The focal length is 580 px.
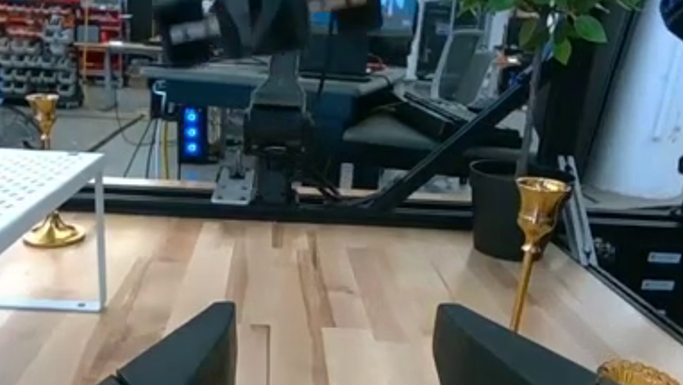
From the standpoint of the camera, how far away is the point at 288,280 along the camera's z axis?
1.996ft

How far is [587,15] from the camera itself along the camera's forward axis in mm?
744

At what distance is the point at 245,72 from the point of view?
1215mm

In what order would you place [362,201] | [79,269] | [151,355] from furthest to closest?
1. [362,201]
2. [79,269]
3. [151,355]

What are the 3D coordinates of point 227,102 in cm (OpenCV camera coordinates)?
(-23.2, -18.1, 117.1)

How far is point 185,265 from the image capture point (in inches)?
24.22

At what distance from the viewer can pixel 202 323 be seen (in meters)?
0.093

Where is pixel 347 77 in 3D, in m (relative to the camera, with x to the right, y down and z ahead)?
(0.010, -0.257, 1.334)

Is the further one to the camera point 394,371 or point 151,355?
point 394,371

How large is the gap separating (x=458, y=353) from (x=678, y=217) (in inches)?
37.18

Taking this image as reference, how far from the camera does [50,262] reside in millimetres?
584

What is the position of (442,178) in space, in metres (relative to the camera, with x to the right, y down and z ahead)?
(0.151, -0.021, 0.905)

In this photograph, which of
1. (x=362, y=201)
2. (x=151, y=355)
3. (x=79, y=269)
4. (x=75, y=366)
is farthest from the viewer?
(x=362, y=201)

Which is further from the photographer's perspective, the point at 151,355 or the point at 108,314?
the point at 108,314

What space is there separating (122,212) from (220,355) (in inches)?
28.87

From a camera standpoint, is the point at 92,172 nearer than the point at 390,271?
Yes

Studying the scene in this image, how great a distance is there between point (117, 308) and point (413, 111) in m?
0.797

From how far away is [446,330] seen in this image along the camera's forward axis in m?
0.101

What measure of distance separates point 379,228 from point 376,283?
0.177 meters

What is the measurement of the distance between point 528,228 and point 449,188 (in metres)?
0.484

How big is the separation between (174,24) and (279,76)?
0.767 ft

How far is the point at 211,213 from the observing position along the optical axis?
2.548ft

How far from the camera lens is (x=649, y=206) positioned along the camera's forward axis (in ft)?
3.108
